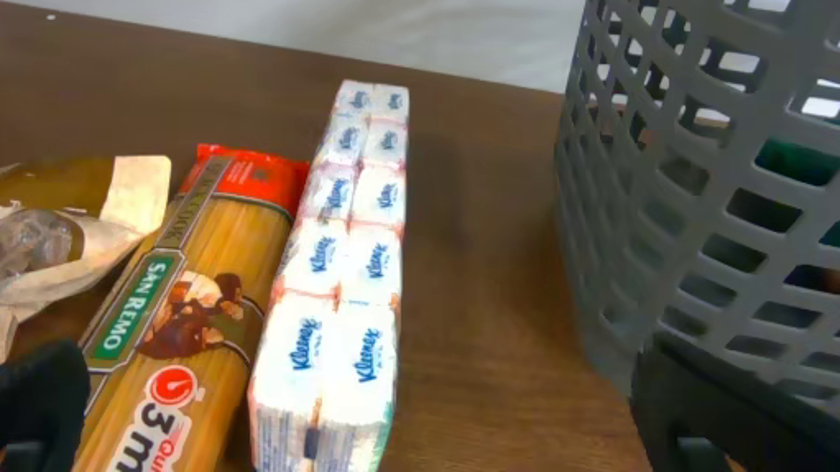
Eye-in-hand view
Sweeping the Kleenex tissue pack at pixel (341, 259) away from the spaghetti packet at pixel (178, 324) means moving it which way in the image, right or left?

Right.

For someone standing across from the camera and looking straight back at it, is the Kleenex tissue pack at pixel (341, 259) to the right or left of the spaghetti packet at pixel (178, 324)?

Left.

